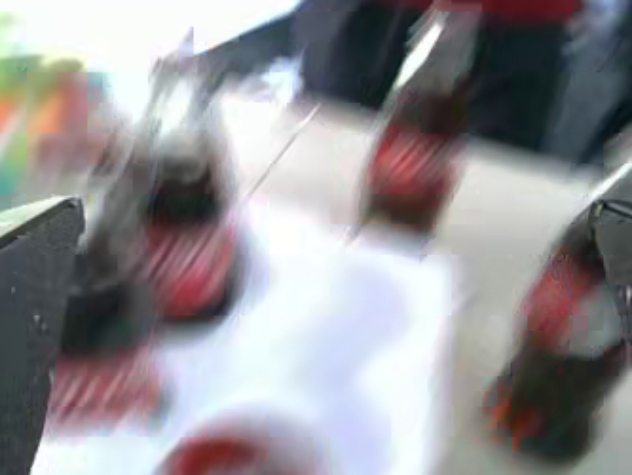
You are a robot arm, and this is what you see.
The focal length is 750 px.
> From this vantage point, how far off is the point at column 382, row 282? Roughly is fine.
Approximately 15 inches.
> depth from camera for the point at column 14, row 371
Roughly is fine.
The point at column 14, row 371 sits about 3 inches away.
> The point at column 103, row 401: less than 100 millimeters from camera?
No.
